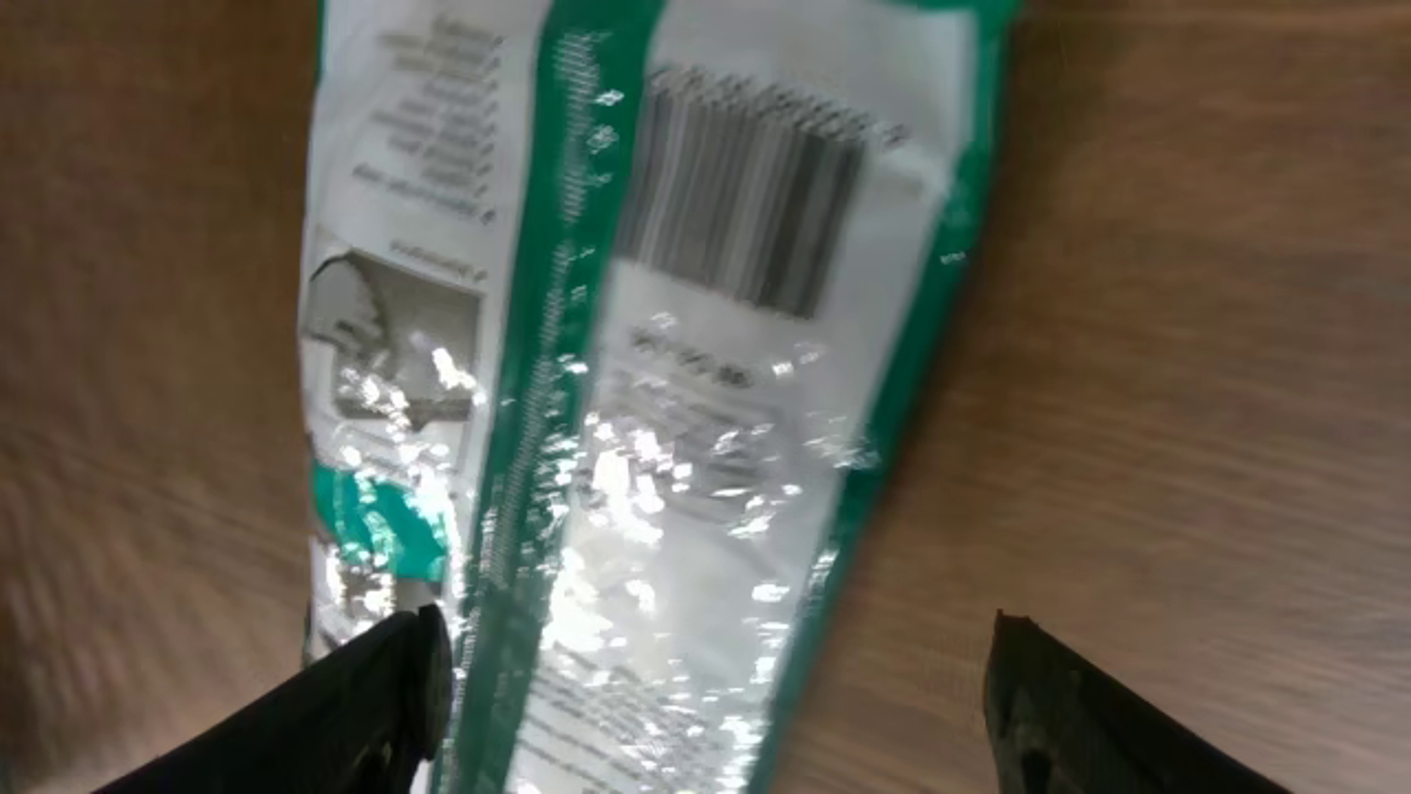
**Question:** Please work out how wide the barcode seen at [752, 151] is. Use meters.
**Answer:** Around 0.035 meters.

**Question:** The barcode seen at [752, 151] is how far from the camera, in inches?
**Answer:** Around 4.2 inches.

